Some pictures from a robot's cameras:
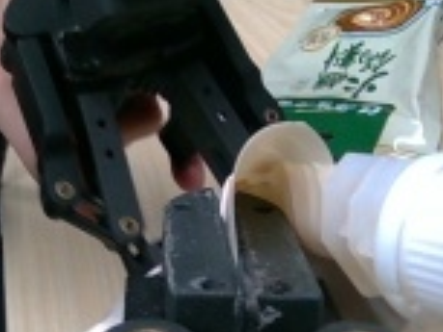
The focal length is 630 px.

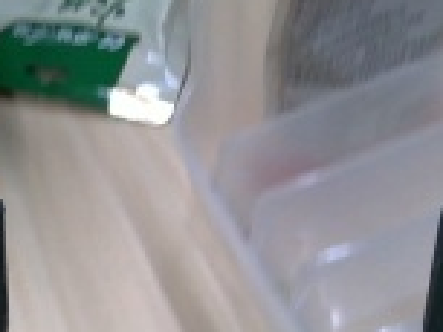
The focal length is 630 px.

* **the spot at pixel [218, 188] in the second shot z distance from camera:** 21 cm.
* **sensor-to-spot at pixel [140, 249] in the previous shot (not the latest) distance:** 19 cm.
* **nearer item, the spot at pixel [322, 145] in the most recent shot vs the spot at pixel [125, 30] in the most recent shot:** The spot at pixel [322, 145] in the most recent shot.
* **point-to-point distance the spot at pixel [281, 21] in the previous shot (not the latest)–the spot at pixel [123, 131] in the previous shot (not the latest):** 28 cm.
